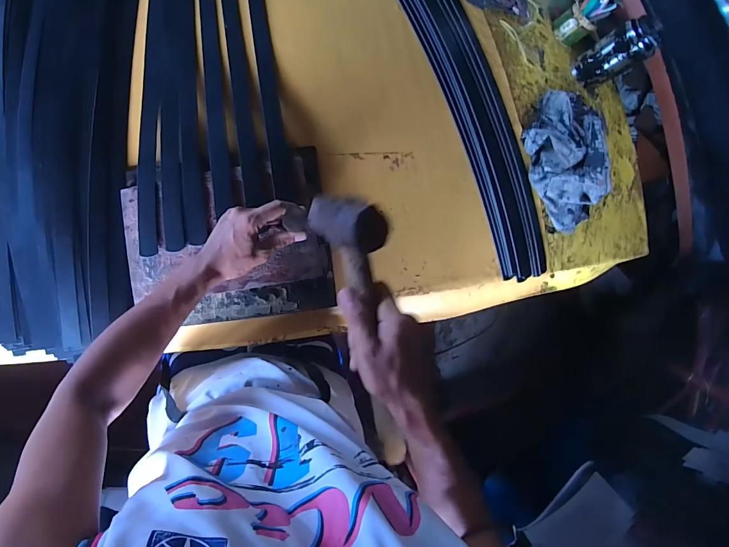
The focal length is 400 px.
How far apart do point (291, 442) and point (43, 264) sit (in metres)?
0.441

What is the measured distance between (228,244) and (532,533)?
949 mm

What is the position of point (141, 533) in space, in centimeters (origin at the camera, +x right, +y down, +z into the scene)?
(-12.4, 16.2, 17.3)

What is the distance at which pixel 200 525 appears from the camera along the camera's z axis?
0.198 m

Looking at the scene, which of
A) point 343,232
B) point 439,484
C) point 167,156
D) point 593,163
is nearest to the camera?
point 343,232

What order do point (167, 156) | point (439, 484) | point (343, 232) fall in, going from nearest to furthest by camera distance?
point (343, 232), point (439, 484), point (167, 156)

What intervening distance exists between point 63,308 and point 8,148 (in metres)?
0.295

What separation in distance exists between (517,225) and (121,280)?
660mm

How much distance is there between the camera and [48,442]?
221 mm

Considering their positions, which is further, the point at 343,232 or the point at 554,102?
the point at 554,102

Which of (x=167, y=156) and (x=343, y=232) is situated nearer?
(x=343, y=232)

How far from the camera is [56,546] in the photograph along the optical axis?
0.139 meters

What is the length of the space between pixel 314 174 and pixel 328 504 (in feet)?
1.506

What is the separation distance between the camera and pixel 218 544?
185 mm

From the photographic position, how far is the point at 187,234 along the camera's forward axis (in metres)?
0.513

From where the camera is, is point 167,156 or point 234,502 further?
point 167,156

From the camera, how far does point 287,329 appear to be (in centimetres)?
60.4

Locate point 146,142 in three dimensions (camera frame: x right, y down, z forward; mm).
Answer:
(-320, -202, 507)

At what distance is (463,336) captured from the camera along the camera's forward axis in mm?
1550

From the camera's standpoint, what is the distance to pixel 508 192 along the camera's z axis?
67.5cm

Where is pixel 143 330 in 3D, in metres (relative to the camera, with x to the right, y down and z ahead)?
(-0.229, 0.062, 0.365)

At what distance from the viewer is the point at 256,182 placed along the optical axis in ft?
1.777

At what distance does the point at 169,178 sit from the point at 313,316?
30.3cm
